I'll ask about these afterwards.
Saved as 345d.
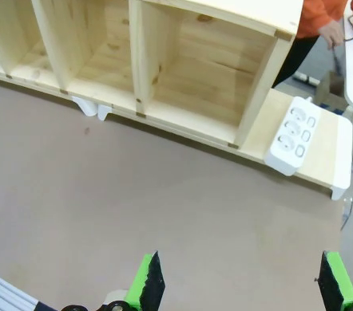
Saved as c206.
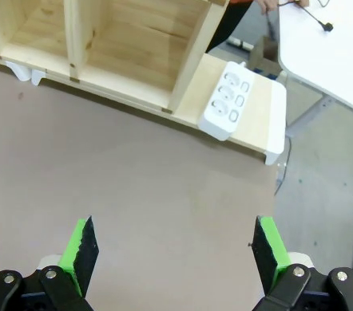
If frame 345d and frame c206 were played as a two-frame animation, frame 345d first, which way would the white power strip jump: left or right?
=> Left
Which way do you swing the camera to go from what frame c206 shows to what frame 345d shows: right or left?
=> Left
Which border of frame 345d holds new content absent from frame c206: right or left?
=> Left
